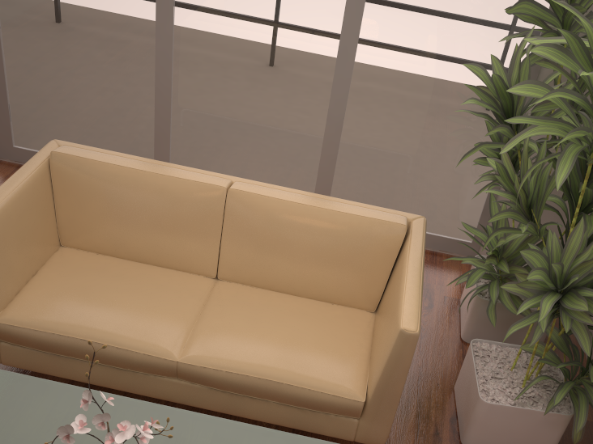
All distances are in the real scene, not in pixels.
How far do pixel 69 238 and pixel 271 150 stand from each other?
4.75 feet

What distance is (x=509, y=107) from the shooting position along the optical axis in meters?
3.12

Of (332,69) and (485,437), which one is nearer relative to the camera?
(485,437)

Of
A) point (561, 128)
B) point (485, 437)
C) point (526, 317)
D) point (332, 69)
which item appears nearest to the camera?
point (561, 128)

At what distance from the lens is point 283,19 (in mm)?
3963

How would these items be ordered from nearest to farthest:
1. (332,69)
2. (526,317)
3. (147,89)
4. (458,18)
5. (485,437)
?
(526,317) < (485,437) < (458,18) < (332,69) < (147,89)

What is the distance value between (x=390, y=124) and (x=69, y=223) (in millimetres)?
1870

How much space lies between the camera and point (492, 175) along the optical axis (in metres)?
3.63

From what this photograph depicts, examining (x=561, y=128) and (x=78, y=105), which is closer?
(x=561, y=128)

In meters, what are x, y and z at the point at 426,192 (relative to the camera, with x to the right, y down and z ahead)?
(0.78, -0.17, 4.32)

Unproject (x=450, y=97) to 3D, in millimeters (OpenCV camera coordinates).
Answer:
(850, -686, 4006)

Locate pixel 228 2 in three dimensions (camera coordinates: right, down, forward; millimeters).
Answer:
(-363, -1169, 3976)

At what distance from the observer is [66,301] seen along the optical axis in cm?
300

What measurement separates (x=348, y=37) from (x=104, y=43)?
140cm

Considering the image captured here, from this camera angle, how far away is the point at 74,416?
7.58ft

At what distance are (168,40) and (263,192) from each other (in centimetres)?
143

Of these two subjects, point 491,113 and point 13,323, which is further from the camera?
point 491,113

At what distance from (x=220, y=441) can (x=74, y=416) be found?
485 millimetres

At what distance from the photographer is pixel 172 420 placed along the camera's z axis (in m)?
2.34

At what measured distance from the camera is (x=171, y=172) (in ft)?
10.5

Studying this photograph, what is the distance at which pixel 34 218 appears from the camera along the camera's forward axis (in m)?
3.14

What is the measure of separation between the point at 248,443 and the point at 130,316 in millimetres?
914

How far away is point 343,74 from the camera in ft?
13.3
